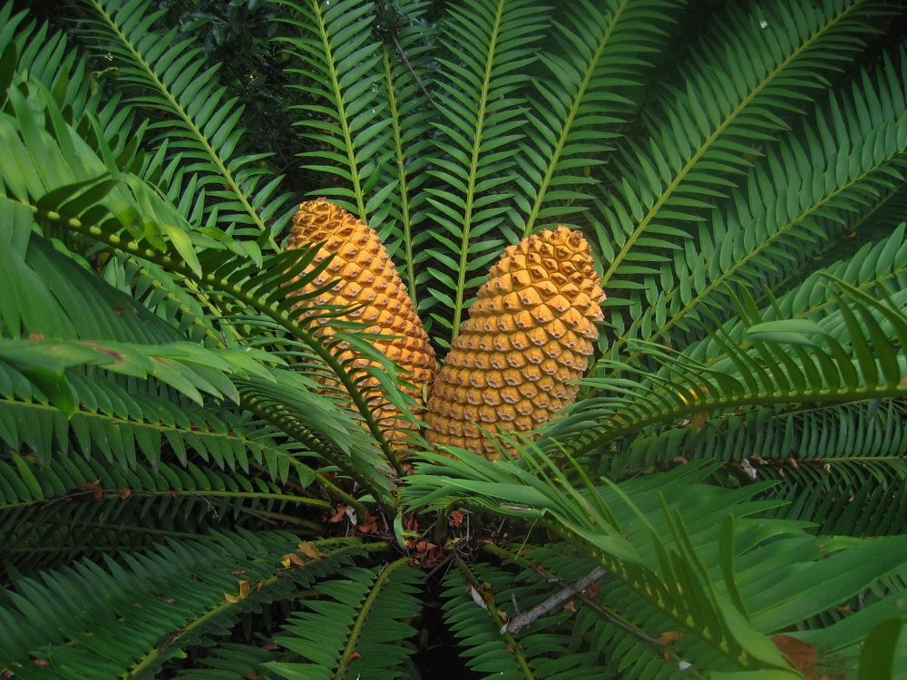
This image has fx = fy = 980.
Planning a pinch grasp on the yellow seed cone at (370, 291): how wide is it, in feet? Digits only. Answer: 0.5
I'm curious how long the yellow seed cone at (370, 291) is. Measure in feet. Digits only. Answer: 1.2
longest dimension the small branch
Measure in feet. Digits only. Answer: 0.5
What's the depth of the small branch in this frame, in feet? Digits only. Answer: 4.0
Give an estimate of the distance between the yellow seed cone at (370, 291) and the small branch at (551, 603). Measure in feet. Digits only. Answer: 1.8
